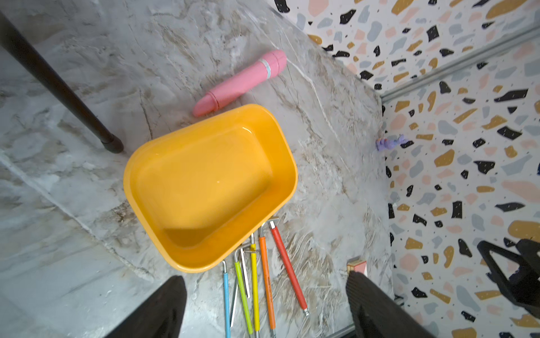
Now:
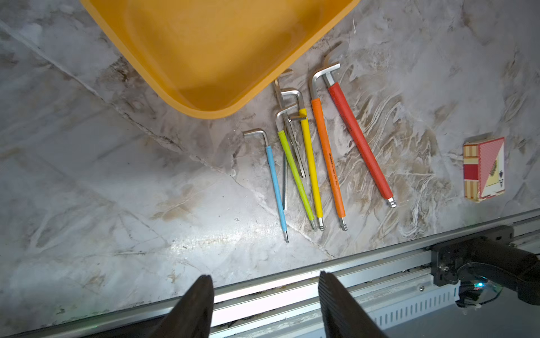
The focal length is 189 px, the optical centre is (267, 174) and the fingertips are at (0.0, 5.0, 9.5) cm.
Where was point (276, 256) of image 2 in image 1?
out of view
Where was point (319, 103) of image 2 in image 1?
[264, 239]
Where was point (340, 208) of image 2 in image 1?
[272, 320]
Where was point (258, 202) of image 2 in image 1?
[210, 321]
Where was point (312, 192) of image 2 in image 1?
[253, 308]
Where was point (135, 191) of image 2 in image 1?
[98, 322]
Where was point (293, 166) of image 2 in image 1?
[241, 287]
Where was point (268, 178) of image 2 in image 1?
[221, 299]
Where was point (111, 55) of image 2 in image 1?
[115, 201]
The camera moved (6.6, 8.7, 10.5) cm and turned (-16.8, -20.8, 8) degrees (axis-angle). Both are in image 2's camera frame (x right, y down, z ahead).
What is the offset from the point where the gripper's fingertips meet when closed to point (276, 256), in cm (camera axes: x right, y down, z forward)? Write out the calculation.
Same point in image 1: out of view, so can't triangulate
Depth by eye ≈ 26.3 cm
Right of the camera ≈ 1.3 cm
Down from the camera ≈ 10.6 cm
Offset = (right, down, depth) - fingertips = (1.3, 10.6, 26.3) - (0.0, 5.0, 9.5) = (1.3, 5.6, 16.8) cm
Between the fingers? no
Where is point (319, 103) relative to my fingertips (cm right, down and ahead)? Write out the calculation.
Same point in image 1: (264, 239)
Lens distortion: small, but non-square pixels can throw off triangulation
Depth by eye ≈ 24.7 cm
Right of the camera ≈ 6.8 cm
Down from the camera ≈ -8.7 cm
Offset = (right, down, depth) - fingertips = (6.8, -8.7, 24.7) - (0.0, 5.0, 9.5) = (6.8, -13.7, 15.2) cm
Between the fingers? no
